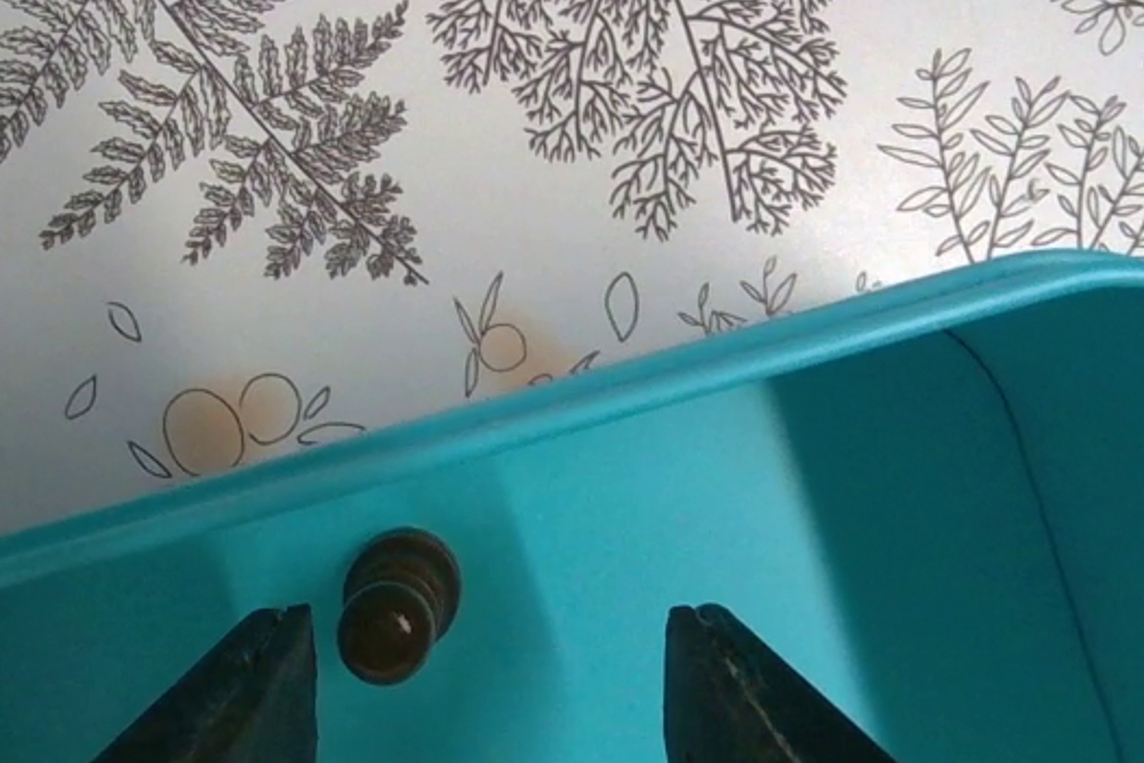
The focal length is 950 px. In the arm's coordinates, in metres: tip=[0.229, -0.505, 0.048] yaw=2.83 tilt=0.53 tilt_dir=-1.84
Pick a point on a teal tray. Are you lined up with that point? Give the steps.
Teal tray: at (1012, 474)
Going straight down, the gripper lands at: (494, 593)
Gap right in the image ≈ 0.071 m
Gap up in the image ≈ 0.015 m
Image right, in the arm's axes = (cos(yaw), sin(yaw)) = (cos(2.83), sin(2.83)) = (-0.952, 0.307)
Image up, in the arm's axes = (-sin(yaw), cos(yaw)) = (-0.307, -0.952)
Move = gap right × image right + gap up × image up = 0.071 × (-0.952, 0.307) + 0.015 × (-0.307, -0.952) = (-0.072, 0.008) m
Goal = tip + move = (0.229, -0.505) + (-0.072, 0.008) = (0.157, -0.497) m
Distance to move = √((-0.072)² + 0.008²) = 0.072 m
Lined up (within 0.02 m)? 0.072 ≥ 0.02, so no
